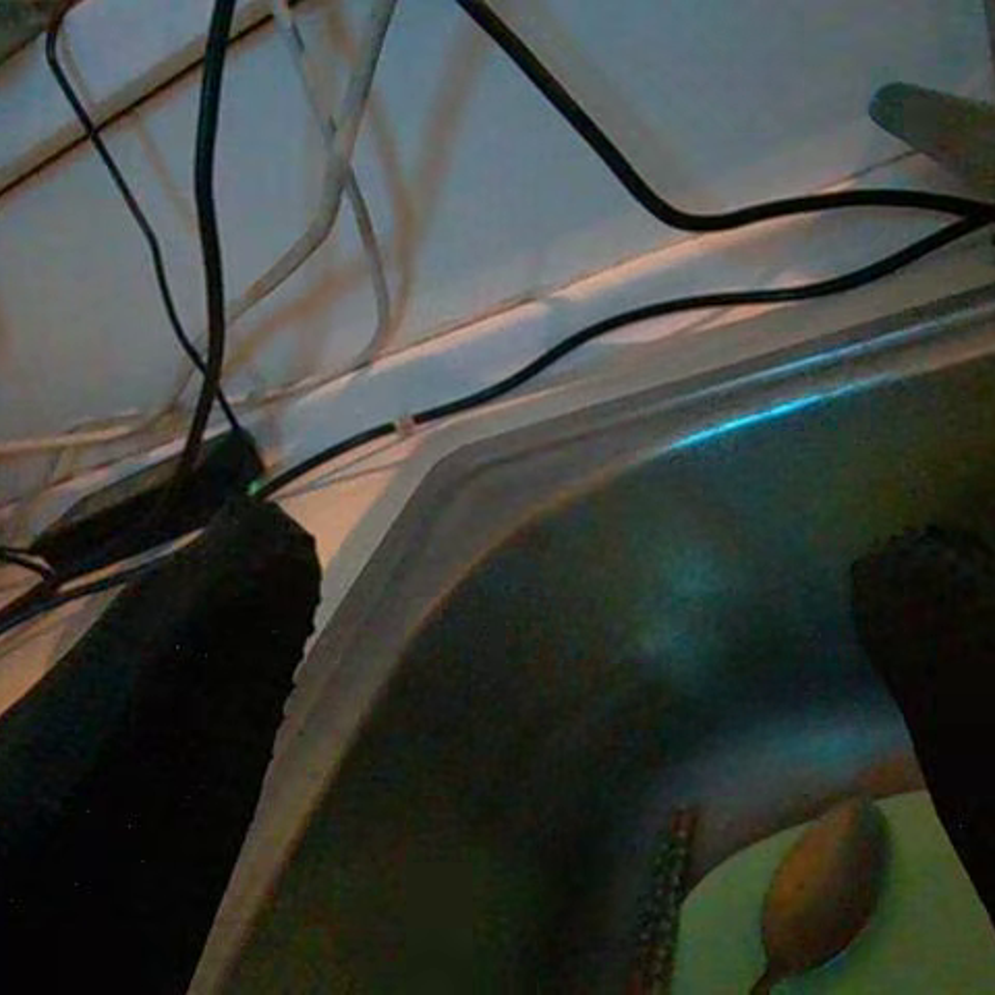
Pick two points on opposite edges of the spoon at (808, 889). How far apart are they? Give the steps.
Real span ~ 3.7 cm
Edge pixels: (774, 872), (870, 920)
Span in the image = sqrt((870 - 774)**2 + (920 - 872)**2) = 107 px
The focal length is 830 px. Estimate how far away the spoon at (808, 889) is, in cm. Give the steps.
Distance = focal length * real span / span in the image = 830 * 3.7 / 107 = 28.7 cm
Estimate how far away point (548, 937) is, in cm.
29.3
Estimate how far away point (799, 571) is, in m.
0.32
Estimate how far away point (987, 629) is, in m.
0.08
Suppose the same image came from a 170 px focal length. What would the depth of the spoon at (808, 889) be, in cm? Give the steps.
Distance = focal length * real span / span in the image = 170 * 3.7 / 107 = 5.9 cm
